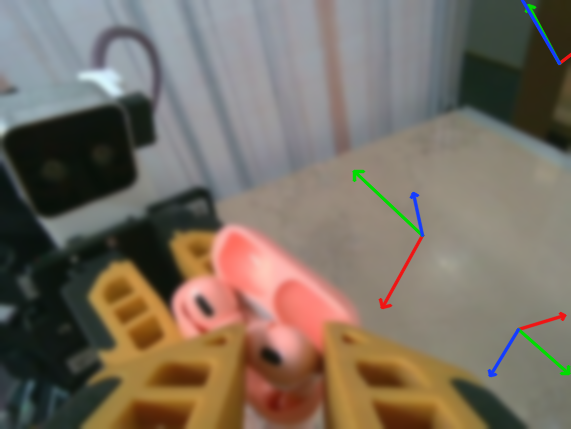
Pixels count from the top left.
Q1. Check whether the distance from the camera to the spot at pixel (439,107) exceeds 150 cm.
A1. No.

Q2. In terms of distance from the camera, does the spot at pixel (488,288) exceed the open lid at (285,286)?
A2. Yes.

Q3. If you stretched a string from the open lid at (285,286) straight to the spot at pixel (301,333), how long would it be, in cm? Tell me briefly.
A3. 2.0 cm or so.

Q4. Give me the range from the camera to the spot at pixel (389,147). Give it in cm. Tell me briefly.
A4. The spot at pixel (389,147) sits about 68.9 cm away.

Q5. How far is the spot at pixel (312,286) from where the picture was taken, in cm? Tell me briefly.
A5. The spot at pixel (312,286) sits about 10.0 cm away.

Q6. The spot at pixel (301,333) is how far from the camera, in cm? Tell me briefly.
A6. Approximately 8.9 cm.

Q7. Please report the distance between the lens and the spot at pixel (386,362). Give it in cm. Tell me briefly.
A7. Looks like 7.1 cm.

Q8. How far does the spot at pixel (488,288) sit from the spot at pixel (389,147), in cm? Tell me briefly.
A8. Around 34.7 cm.

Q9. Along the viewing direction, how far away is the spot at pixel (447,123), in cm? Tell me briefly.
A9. I'd say 70.5 cm.

